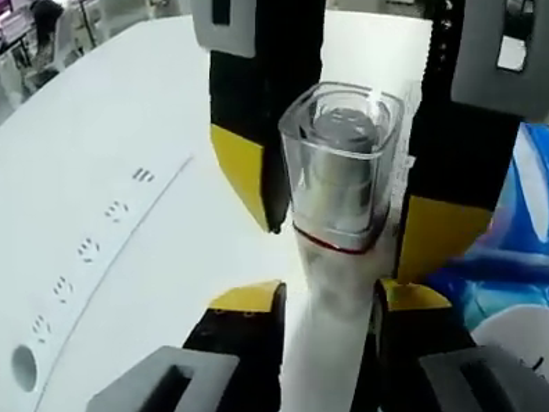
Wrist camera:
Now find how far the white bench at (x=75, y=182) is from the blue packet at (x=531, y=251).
As the crow flies, the blue packet at (x=531, y=251) to the white bench at (x=75, y=182) is 36.9 cm.
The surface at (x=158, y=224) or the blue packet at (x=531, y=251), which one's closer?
Of the blue packet at (x=531, y=251) and the surface at (x=158, y=224), the one in front from the camera's view is the blue packet at (x=531, y=251).
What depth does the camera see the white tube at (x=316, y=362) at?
Relative to the camera, the white tube at (x=316, y=362) sits at a depth of 13.9 cm.
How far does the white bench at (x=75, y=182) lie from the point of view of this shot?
Along the camera's viewing axis, the white bench at (x=75, y=182) is 26.3 cm out.
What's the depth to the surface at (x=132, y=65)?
From the viewpoint of this photo, the surface at (x=132, y=65) is 44.6 cm away.
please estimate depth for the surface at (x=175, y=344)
The camera is separated from the surface at (x=175, y=344) by 15.6 cm.
